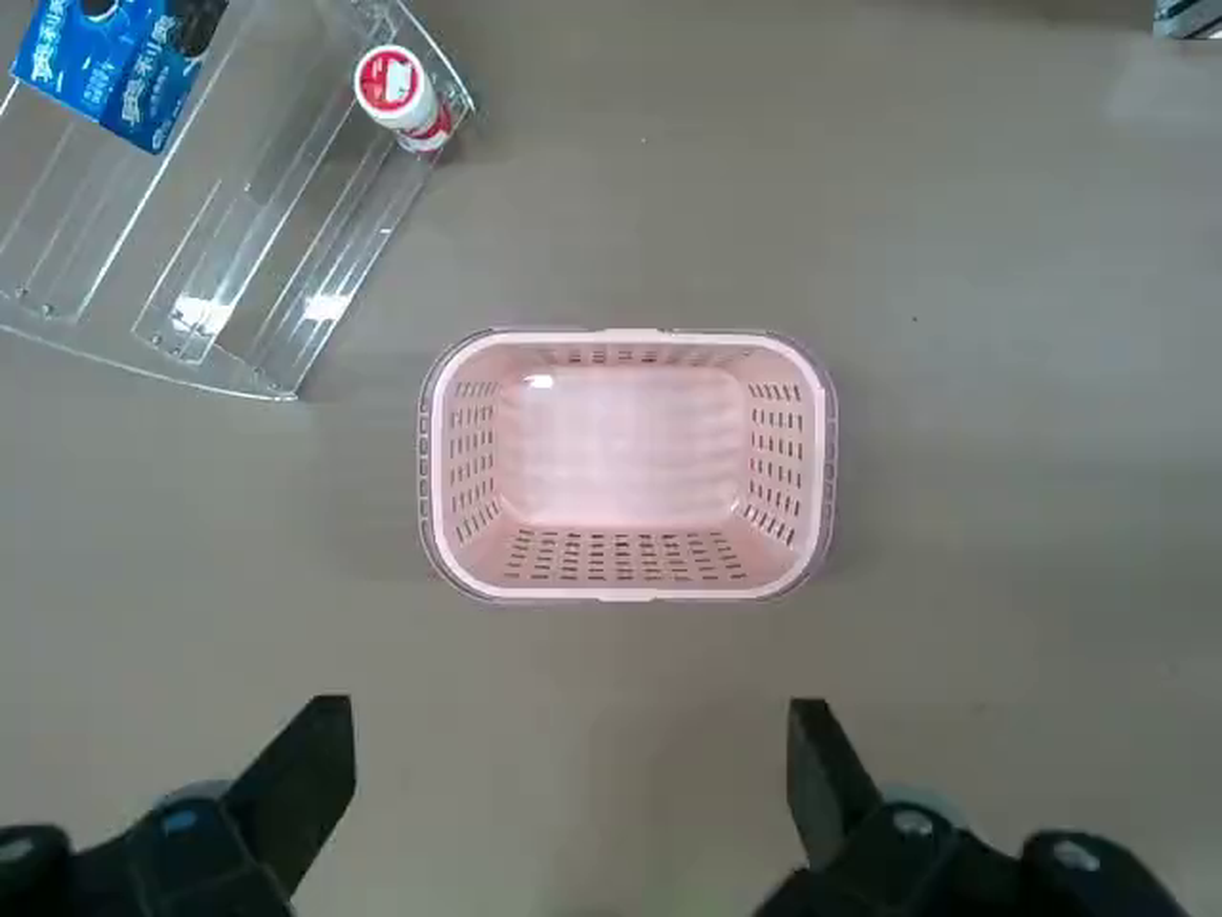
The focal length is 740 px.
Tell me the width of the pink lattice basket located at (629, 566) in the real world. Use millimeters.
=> about 199 mm
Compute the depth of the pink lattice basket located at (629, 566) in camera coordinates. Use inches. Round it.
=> about 24 in
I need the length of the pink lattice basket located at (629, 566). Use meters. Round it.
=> about 0.30 m
